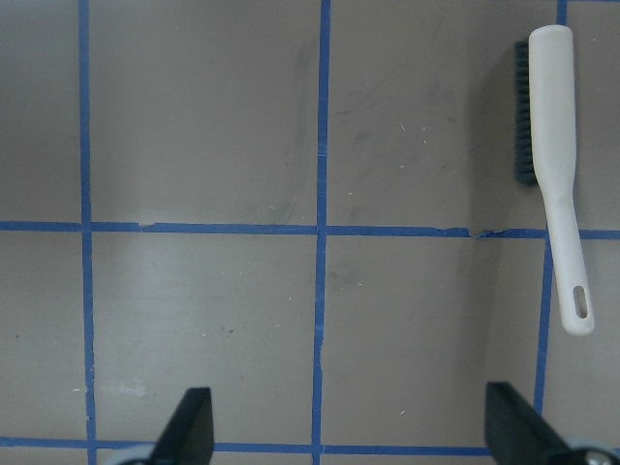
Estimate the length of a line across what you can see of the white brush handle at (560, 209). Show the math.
Real size: about 27.1 cm
Endpoints: (547, 26), (570, 333)
Apparent size = sqrt((570 - 547)^2 + (333 - 26)^2) = 308 px
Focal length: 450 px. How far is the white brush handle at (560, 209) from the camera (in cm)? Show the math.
Depth = focal length * real size / apparent size = 450 * 27.1 / 308 = 39.6 cm
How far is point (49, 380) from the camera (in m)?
0.484
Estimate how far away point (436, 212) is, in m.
0.464
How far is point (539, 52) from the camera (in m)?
0.402
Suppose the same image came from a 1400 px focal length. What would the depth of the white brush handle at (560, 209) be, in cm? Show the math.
Depth = focal length * real size / apparent size = 1400 * 27.1 / 308 = 123.2 cm
